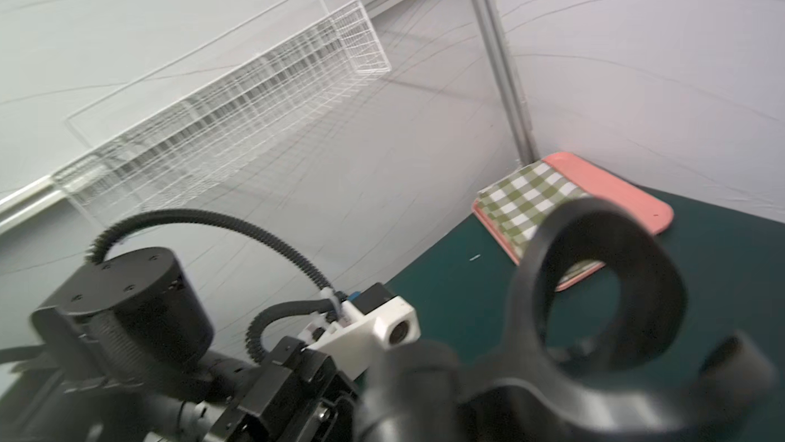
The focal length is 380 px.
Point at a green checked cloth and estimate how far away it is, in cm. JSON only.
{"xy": [518, 202], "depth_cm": 69.3}
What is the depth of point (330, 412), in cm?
22.3
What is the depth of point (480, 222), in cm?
73.6
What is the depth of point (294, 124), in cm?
59.3
